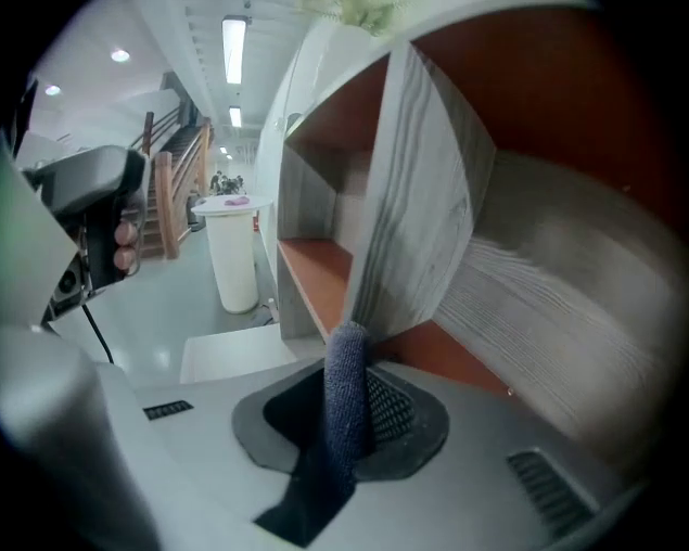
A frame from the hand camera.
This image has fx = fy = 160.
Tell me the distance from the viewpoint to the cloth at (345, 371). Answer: Approx. 8.3 centimeters.
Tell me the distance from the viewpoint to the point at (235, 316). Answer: Approx. 106.0 centimeters.
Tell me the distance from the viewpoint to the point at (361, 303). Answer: Approx. 10.2 centimeters.
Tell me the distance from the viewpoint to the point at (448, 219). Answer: Approx. 10.6 centimeters.
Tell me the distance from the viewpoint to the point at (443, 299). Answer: Approx. 17.9 centimeters.
